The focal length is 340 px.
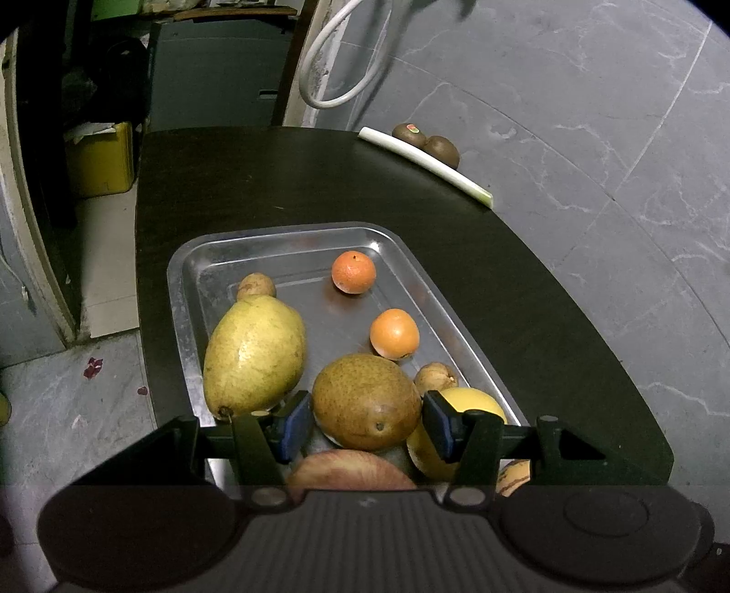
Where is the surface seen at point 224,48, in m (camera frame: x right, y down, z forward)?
(-0.437, -0.799, 0.716)

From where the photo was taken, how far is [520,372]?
286 mm

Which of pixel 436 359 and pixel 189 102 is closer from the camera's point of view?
pixel 436 359

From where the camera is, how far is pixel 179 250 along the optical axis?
225 mm

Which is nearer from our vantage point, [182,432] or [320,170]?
[182,432]

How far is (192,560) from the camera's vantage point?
0.123 feet

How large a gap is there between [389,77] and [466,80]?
223mm

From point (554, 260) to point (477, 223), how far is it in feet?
0.412

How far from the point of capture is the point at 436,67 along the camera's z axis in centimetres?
50.6

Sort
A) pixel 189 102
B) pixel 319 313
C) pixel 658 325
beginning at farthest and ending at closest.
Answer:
pixel 189 102, pixel 658 325, pixel 319 313

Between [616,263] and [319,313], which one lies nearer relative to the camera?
[319,313]

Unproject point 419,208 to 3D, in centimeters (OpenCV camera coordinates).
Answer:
(6.2, -13.5, 41.4)

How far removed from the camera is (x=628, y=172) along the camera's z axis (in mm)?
307

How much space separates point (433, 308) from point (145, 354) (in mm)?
221

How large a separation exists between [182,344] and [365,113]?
0.729 meters

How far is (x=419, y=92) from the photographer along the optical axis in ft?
1.837

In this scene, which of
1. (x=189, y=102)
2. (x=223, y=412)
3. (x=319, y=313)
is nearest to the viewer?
(x=223, y=412)

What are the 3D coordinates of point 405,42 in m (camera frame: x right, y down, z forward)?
(0.075, -0.572, 0.542)

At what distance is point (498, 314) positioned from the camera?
328 mm

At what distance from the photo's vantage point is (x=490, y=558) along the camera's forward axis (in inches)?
1.60

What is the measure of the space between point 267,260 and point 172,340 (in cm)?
10.4

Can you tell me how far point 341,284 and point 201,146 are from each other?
286 millimetres

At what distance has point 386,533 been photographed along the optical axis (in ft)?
0.161
